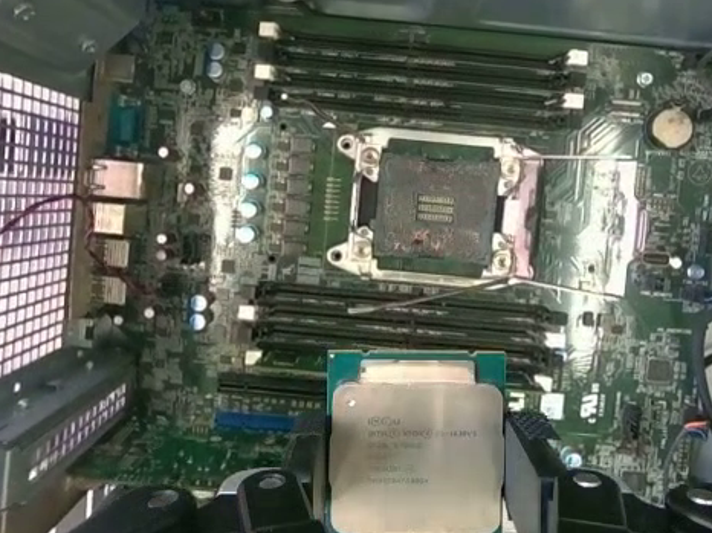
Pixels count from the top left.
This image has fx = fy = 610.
If the photo were read like a map with north at the top, which of the black-framed square socket @ [433, 209] or the cpu @ [416, 452] would be further north?
Answer:
The black-framed square socket
Reading the picture as a north-up map, is the black-framed square socket @ [433, 209] further south than the cpu @ [416, 452]?
Answer:
No
